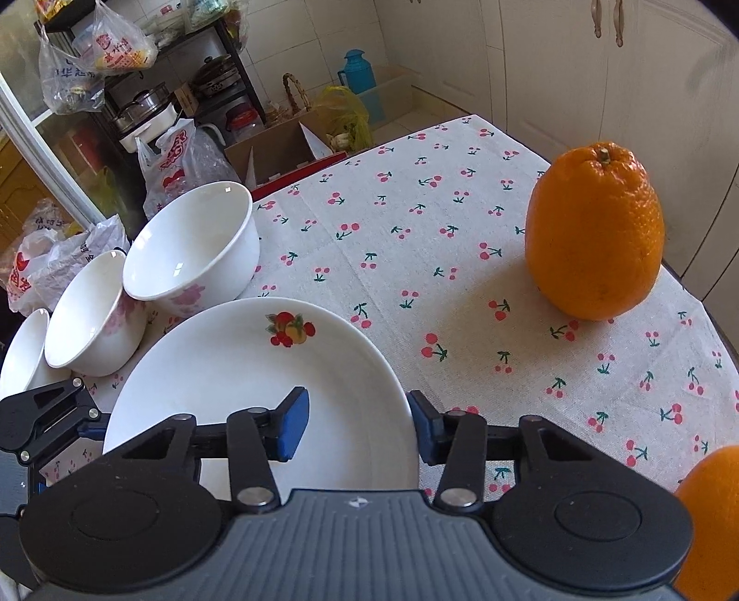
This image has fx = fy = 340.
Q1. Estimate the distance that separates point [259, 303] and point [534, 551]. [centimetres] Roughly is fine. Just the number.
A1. 16

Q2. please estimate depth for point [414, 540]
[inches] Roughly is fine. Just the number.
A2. 2

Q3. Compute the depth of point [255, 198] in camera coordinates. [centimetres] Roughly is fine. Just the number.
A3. 69

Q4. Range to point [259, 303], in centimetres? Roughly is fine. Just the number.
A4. 17

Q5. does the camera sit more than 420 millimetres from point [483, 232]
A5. no

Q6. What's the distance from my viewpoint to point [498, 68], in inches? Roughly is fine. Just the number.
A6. 32

